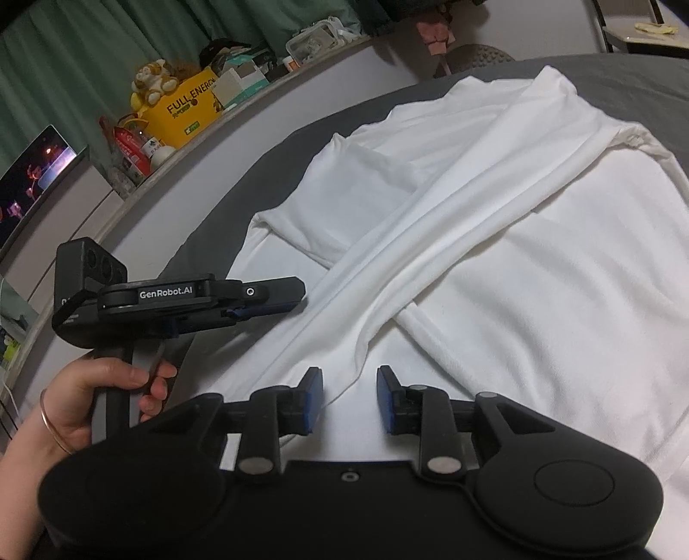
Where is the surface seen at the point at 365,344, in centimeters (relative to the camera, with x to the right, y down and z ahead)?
(0.8, 2.6, 17.9)

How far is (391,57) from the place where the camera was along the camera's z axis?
46.77 inches

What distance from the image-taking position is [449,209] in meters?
0.192

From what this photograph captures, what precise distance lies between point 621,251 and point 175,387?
35.3 cm

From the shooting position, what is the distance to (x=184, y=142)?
2.983 feet

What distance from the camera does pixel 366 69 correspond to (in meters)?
1.062

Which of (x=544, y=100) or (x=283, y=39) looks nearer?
(x=544, y=100)

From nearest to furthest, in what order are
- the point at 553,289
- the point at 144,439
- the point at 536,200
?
the point at 144,439 → the point at 553,289 → the point at 536,200

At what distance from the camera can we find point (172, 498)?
43mm

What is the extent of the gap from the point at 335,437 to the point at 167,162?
2.109ft

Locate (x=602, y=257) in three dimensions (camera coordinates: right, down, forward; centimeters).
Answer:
(14.1, -2.3, 13.9)

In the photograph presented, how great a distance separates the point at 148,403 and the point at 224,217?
0.419m

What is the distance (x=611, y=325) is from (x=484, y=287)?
0.075 m

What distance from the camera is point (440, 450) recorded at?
65 millimetres

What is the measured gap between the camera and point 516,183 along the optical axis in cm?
18.9

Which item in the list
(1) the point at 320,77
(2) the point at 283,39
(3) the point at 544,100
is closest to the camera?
(3) the point at 544,100

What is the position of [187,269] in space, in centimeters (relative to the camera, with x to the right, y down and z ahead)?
(-26.2, -4.7, 47.1)

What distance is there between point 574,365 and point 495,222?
0.099 metres

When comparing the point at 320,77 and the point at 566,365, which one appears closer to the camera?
the point at 566,365

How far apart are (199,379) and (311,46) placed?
135.7cm

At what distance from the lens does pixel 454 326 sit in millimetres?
168

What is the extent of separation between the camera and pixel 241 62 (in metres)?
0.897

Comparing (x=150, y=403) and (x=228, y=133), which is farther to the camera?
(x=228, y=133)
